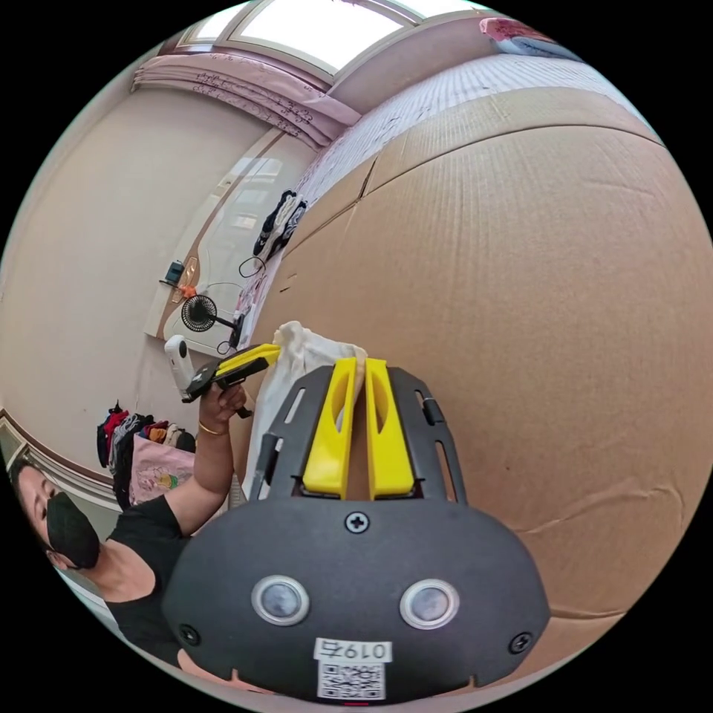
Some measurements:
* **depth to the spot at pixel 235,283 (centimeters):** 155.3
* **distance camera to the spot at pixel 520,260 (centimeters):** 16.7
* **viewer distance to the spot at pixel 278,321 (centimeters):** 71.3
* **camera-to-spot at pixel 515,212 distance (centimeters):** 17.3
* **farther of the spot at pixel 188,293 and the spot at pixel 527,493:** spot at pixel 188,293
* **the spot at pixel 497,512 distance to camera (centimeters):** 13.1
